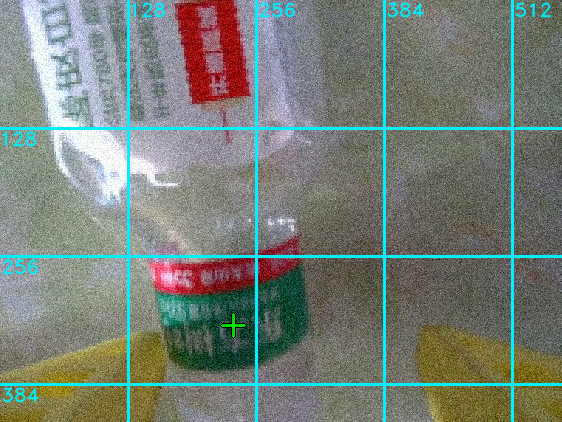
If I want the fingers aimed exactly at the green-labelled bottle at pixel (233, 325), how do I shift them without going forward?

left: 1.3 cm and up: 1.5 cm

